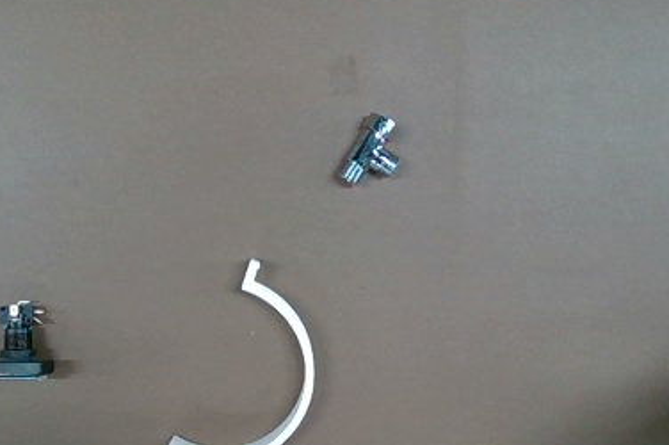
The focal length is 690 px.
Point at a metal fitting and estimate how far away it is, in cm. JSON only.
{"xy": [367, 155], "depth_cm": 55.4}
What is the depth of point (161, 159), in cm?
56.8
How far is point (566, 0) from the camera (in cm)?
55.5
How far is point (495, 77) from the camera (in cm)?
56.1
